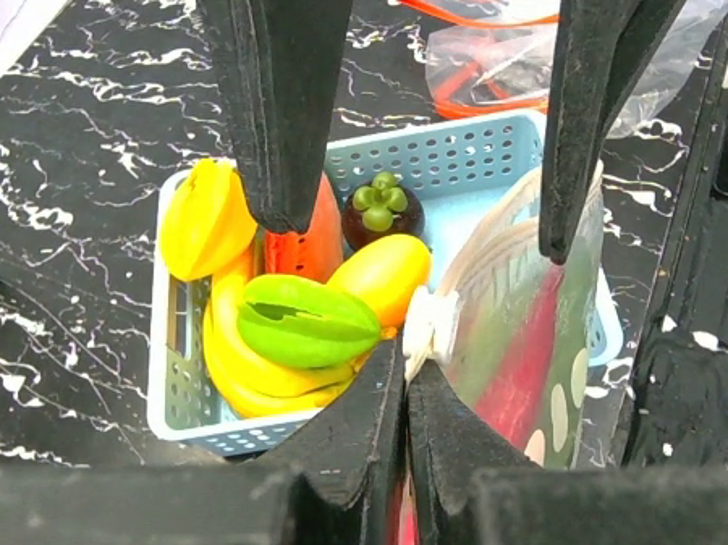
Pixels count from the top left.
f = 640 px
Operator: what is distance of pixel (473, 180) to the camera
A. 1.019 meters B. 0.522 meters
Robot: B
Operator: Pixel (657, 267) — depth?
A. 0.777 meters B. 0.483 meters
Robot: B
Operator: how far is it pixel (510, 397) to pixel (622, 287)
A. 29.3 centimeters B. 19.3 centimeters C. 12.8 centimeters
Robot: A
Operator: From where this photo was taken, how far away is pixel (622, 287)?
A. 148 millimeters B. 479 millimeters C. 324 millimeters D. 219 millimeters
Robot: B
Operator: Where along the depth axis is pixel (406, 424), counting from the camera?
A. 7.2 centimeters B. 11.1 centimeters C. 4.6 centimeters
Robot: B
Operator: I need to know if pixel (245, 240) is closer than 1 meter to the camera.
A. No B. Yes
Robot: B
